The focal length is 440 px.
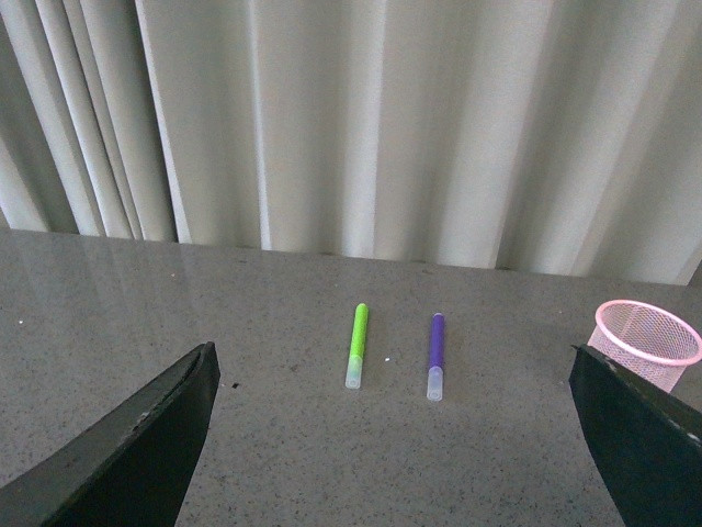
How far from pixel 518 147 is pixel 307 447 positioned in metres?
0.45

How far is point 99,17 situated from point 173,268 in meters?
0.33

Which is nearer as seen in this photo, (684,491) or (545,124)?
(684,491)

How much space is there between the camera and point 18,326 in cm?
51.1

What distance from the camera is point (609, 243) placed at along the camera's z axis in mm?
673

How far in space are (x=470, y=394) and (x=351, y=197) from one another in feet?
1.08

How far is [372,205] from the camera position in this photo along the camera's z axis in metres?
0.63

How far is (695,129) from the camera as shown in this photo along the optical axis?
568 mm

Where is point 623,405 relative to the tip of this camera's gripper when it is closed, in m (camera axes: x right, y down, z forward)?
(0.043, 0.004, -0.019)

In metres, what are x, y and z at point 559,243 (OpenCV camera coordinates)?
(0.316, -0.040, 0.657)

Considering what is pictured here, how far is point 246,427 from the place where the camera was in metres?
0.41

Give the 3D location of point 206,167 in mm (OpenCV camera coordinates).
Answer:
(-213, -152, 648)

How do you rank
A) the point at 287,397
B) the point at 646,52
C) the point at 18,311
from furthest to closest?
the point at 18,311
the point at 646,52
the point at 287,397

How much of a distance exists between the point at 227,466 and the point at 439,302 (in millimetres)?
345

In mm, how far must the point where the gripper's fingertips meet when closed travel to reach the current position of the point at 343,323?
448

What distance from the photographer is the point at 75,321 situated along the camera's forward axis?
1.728 ft

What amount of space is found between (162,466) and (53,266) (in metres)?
0.68

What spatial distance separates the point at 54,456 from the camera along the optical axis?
0.214 feet

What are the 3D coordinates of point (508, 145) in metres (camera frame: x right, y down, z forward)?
(0.207, -0.163, 0.571)

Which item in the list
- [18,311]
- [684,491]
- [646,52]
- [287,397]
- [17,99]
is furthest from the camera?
[17,99]

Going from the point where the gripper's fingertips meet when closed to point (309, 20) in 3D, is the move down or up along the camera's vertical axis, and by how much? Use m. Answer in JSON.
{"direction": "up", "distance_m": 0.324}

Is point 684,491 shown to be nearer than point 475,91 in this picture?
Yes

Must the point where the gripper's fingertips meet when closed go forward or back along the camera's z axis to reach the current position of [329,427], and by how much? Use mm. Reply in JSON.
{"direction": "forward", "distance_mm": 307}

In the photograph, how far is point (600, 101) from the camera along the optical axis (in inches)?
21.56

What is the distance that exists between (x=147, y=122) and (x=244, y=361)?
37.5cm

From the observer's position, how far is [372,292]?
2.012 feet

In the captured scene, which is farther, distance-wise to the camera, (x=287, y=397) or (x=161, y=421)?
(x=287, y=397)
